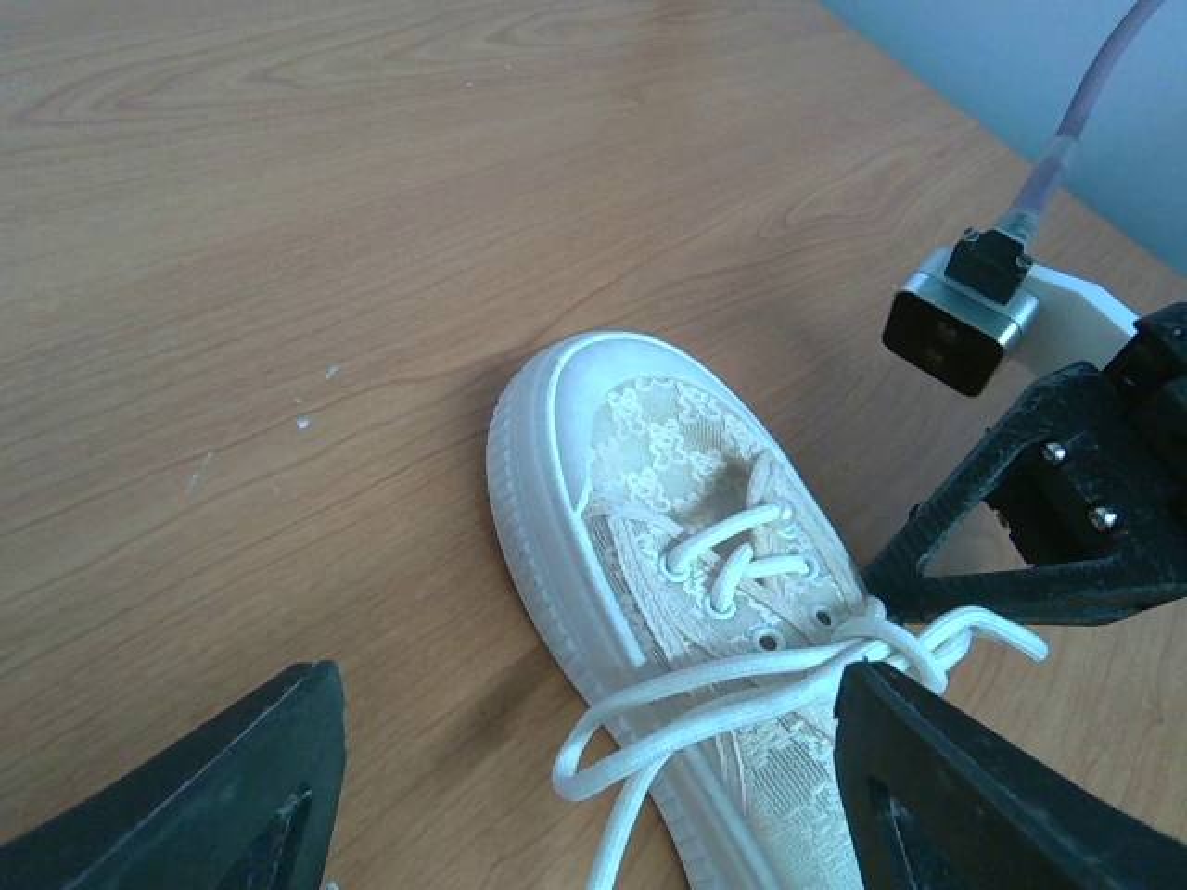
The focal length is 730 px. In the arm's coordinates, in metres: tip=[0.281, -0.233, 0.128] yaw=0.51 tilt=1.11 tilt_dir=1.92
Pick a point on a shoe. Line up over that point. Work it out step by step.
Shoe: at (694, 594)
Going straight down, the gripper lands at: (453, 846)
Offset right in the image ~ 0.050 m
Offset up in the image ~ 0.055 m
Image right, in the arm's axes = (cos(yaw), sin(yaw)) = (cos(0.51), sin(0.51)) = (0.873, 0.488)
Image up, in the arm's axes = (-sin(yaw), cos(yaw)) = (-0.488, 0.873)
Move = offset right * image right + offset up * image up = 0.050 * (0.873, 0.488) + 0.055 * (-0.488, 0.873) = (0.017, 0.072) m
Target = tip + move = (0.281, -0.233) + (0.017, 0.072) = (0.298, -0.161) m
Distance to move = sqrt(0.017**2 + 0.072**2) = 0.074 m
Lined up already (within 0.02 m)? 0.074 >= 0.02, so no
